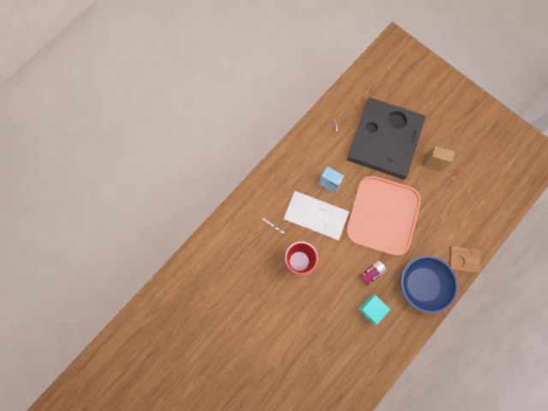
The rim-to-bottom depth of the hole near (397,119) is 0.9in.
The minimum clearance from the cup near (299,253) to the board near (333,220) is 2.3in.
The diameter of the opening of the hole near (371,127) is 1.3in.
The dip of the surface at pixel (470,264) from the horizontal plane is 0°.
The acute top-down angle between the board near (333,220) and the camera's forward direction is 69°.
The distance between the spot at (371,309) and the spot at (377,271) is 3.7in.
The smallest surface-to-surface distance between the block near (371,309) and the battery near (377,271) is 1.0in.
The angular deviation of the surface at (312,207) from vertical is 90°.
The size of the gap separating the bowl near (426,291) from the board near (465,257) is 0.8in.
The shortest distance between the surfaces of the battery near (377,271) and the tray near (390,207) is 1.0in.
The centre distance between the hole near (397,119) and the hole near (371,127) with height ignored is 2.8in.
